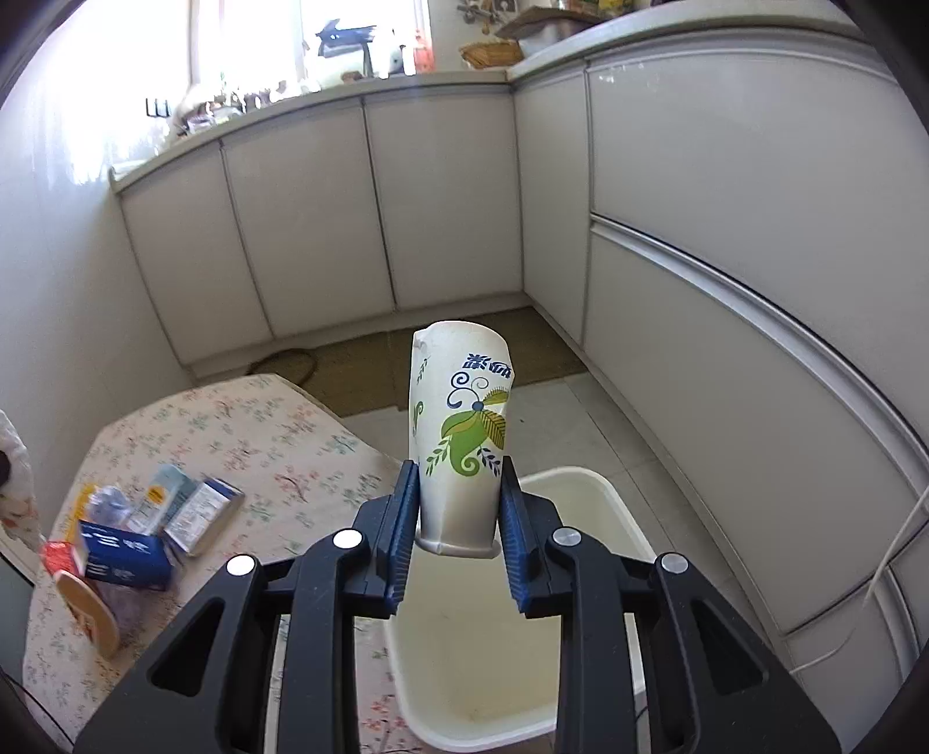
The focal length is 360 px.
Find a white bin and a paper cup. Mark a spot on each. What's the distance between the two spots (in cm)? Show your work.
White bin: pixel (475, 671), depth: about 29.1 cm
Paper cup: pixel (459, 368), depth: about 11.5 cm
Offset across the image: about 31.3 cm
Depth offset = 29.1 - 11.5 = 17.6 cm
Distance = sqrt(offset across the image^2 + depth offset^2) = sqrt(31.3^2 + 17.6^2) = 35.9 cm
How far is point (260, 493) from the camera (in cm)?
33.2
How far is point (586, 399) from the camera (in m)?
0.79
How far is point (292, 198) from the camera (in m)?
0.78
